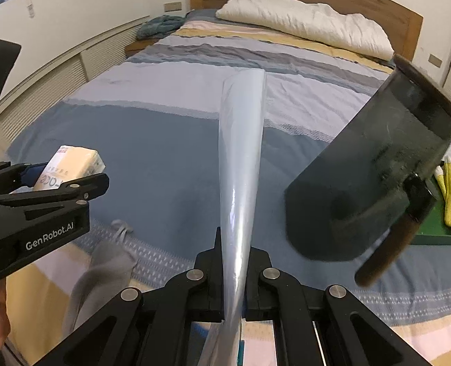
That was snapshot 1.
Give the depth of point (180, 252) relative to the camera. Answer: approximately 27.7 cm
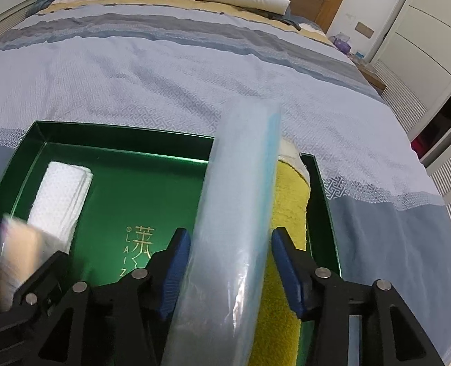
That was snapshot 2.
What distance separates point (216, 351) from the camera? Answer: approximately 7.0 cm
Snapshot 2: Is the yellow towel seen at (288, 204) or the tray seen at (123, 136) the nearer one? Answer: the yellow towel
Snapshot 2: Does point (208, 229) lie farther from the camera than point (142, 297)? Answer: yep
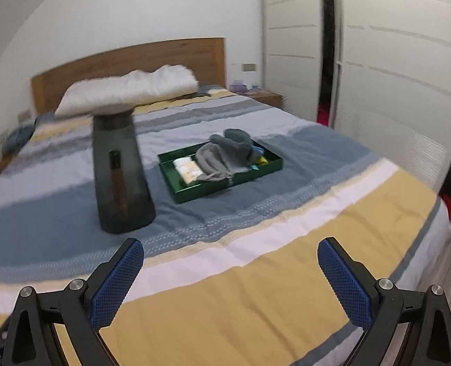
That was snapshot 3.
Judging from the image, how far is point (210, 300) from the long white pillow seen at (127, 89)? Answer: approximately 151.4 cm
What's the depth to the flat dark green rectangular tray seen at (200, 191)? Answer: approximately 55.9 cm
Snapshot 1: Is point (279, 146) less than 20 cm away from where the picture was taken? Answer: nope
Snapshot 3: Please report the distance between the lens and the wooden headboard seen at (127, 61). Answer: approximately 154.3 cm
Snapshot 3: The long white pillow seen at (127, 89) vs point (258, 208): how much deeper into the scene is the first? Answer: approximately 82.3 cm
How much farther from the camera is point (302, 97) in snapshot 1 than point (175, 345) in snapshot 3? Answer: 26.0 cm
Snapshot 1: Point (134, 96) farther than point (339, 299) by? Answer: approximately 48.0 cm
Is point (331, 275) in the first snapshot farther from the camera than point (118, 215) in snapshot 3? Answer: nope
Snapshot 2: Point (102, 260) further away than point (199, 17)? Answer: nope
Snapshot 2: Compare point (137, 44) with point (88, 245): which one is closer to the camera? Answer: point (88, 245)
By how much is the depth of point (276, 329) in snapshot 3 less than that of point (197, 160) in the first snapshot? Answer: 9.8 cm
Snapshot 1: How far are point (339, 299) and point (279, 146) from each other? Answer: approximately 35.9 cm
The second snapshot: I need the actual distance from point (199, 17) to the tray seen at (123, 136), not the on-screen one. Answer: approximately 54.6 cm
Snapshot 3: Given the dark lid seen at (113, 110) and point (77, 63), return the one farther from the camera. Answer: point (77, 63)
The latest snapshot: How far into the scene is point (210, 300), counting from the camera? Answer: approximately 32.9 cm
